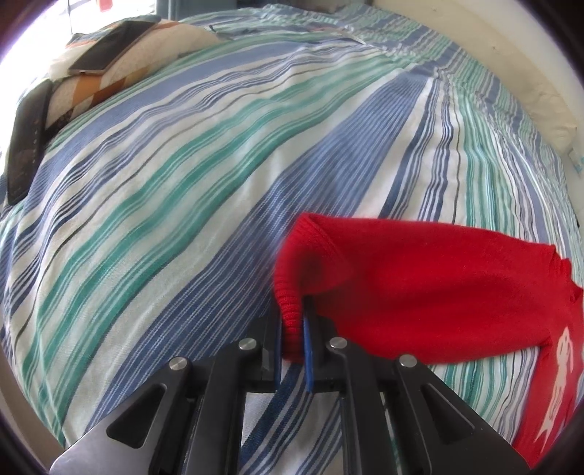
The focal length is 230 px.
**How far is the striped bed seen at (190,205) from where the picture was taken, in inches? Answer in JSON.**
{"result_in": 4.1}

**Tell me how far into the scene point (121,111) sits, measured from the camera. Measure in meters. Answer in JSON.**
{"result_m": 0.139}

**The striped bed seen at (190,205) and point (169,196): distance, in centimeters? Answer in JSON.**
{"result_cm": 1.4}

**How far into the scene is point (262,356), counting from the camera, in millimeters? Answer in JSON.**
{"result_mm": 68}

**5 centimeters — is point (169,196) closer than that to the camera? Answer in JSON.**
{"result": false}

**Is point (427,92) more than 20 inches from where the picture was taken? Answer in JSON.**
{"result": false}

